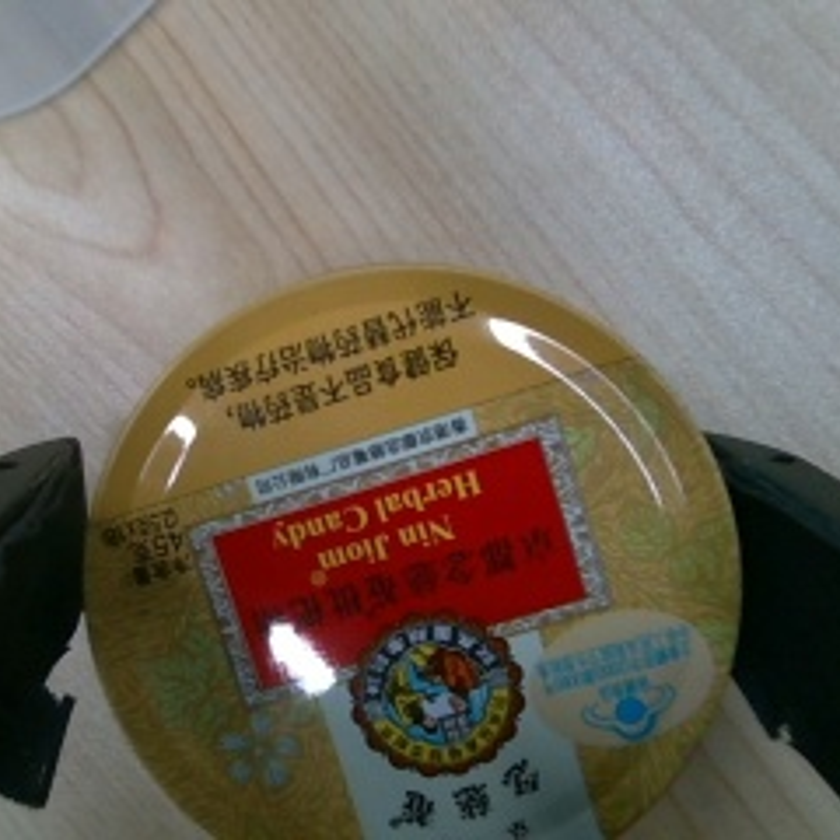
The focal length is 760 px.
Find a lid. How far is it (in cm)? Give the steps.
Pixel: (414, 568)
Endpoints: (92, 551), (733, 551)
Apparent size = 733 - 92 = 641 px
Physical size ≈ 6.0 cm
Distance from the camera = focal length × physical size / apparent size = 760 × 6.0 / 641 = 7.1 cm
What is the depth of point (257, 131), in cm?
10.1
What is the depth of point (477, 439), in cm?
7.9
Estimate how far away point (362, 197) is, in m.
0.101
